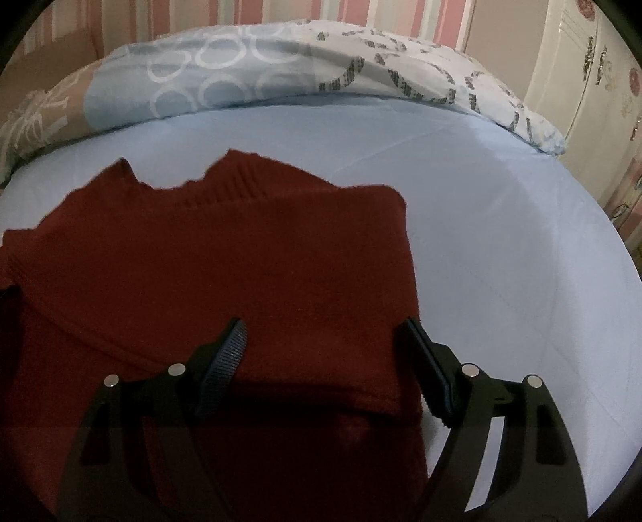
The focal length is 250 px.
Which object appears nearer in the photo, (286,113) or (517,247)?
(517,247)

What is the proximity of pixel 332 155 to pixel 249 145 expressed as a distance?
0.315 ft

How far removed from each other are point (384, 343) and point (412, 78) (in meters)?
0.427

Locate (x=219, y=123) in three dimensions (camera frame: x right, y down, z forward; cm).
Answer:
(-14.8, -19.2, 30.0)

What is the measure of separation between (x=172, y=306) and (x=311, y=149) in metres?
0.211

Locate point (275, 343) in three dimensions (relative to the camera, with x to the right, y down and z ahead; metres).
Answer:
(-0.022, 0.040, 0.109)

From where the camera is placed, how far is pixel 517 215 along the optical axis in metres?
0.226

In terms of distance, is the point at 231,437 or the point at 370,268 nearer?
the point at 231,437

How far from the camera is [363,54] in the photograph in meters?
0.315

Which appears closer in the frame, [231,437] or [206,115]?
[231,437]

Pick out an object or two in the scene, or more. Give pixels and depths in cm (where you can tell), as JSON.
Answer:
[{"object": "pale cupboard", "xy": [594, 80]}, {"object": "sweater", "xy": [241, 249], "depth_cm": 14.1}, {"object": "sheet", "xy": [502, 241], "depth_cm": 19.6}]

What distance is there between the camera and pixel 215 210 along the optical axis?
16.0 cm

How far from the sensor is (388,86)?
1.094 ft

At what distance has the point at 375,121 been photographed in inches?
12.50

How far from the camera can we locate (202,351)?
0.276ft

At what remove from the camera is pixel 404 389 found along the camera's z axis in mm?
98

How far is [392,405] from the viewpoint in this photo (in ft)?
0.304

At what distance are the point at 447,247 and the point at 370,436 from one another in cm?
15.3
